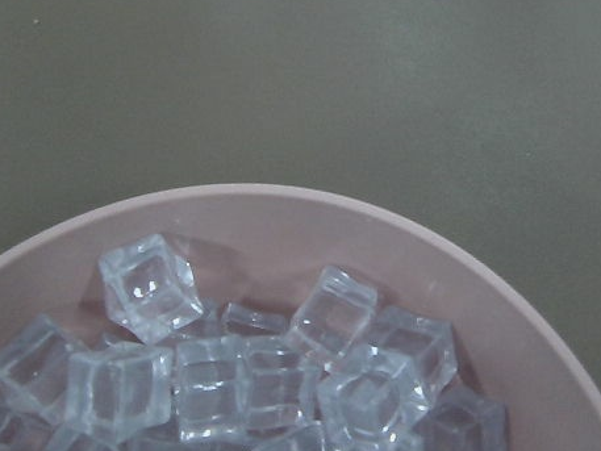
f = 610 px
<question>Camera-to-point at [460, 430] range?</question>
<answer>approx. 18.3 centimetres</answer>
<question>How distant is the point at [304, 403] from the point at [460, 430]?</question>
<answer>approx. 4.7 centimetres</answer>
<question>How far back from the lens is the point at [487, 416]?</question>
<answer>approx. 18.4 centimetres</answer>
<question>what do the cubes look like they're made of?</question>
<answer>They look like clear plastic or acrylic, though they could be real ice.</answer>
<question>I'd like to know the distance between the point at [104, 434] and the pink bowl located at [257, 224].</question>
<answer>approx. 7.1 centimetres</answer>
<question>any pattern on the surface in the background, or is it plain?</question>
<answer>plain, no obvious pattern</answer>
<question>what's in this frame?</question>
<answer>A pale pink round dish holding a pile of clear ice-like cubes, sitting on a plain grey-brown surface.</answer>
